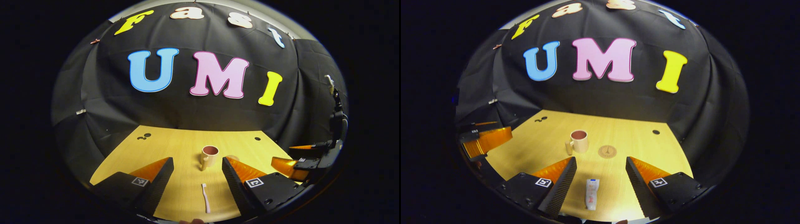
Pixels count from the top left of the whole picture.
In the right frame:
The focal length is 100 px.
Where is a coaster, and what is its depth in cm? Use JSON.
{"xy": [607, 151], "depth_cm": 43.3}
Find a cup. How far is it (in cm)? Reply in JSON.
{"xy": [580, 141], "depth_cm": 38.9}
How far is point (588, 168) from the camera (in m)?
0.344
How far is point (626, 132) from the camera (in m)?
0.571
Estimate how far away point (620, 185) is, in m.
0.265
